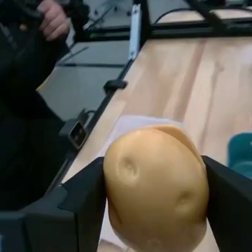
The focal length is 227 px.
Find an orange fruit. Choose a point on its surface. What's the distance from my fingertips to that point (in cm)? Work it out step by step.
Where the fingertips would meet: pixel (152, 166), depth ~ 10.9 cm
Orange fruit: pixel (156, 185), depth ~ 7.7 cm
Forward = object depth - fingertip depth = 7.7 - 10.9 = -3.2 cm
Right of the fingertips ~ -0.2 cm
Down from the fingertips ~ 0.1 cm
Straight-line distance = sqrt(forward**2 + right**2 + down**2) = sqrt((-3.2)**2 + (-0.2)**2 + 0.1**2) = 3.2 cm
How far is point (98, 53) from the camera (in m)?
2.596
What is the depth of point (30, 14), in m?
0.545
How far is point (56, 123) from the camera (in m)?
0.862
